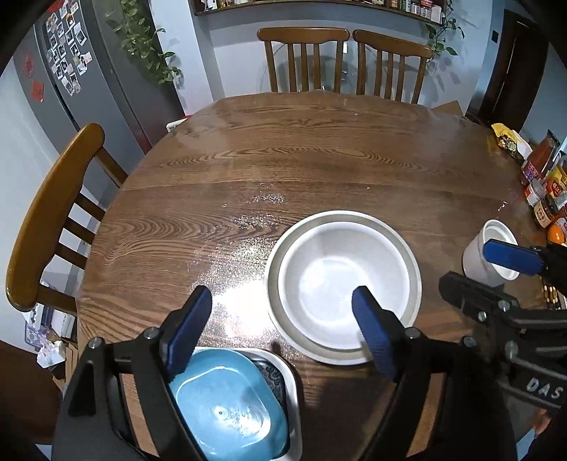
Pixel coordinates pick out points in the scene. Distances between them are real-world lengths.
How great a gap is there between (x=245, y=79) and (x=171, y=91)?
47.2 centimetres

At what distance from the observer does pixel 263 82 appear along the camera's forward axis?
3.664 ft

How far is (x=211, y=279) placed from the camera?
9.51 inches

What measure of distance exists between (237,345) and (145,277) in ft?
0.52

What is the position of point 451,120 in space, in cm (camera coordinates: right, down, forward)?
(46.7, -31.3, 41.5)

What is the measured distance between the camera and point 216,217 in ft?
0.94

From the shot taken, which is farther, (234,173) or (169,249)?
(234,173)

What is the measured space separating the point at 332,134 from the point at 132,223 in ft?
1.26

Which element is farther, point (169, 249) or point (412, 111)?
point (412, 111)

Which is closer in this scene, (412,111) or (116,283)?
(116,283)

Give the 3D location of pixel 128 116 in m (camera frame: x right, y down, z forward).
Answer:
(-0.756, -0.558, 0.730)

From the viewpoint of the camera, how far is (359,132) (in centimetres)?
36.8

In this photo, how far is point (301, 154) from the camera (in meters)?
0.34

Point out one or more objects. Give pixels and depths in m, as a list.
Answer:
- larger grey-white bowl (413,262): 0.175 m
- white patterned plate (291,387): 0.161 m
- blue dish (227,404): 0.154 m
- white bowl (340,284): 0.218 m
- round wooden table (284,160): 0.336 m

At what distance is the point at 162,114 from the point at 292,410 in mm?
1400

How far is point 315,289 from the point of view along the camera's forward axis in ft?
0.71

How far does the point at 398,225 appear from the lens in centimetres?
26.0

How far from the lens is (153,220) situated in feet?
0.97
